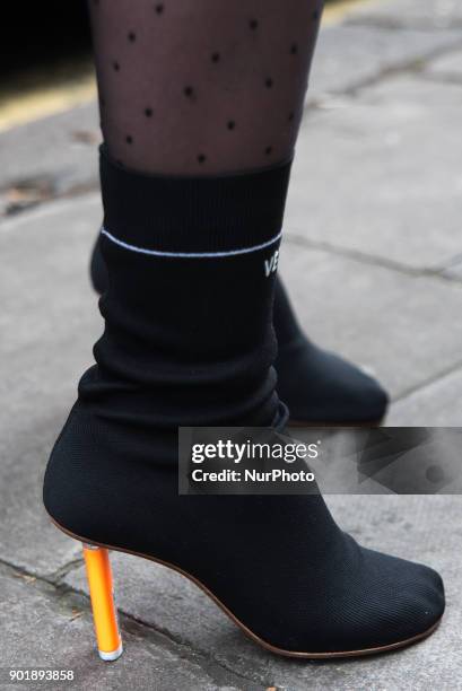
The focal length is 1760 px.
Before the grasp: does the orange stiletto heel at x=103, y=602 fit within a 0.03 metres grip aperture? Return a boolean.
true
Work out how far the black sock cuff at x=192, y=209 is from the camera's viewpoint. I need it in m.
It's about 0.89 metres away.
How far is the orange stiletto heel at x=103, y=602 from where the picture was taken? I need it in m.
Somewhere near 0.96 metres.
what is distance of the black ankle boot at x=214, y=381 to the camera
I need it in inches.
Roughly 36 inches from the viewpoint.
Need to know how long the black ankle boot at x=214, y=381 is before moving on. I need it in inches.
It's about 11 inches long.
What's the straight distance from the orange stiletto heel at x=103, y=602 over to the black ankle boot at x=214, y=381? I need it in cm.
It comes to 14 centimetres.
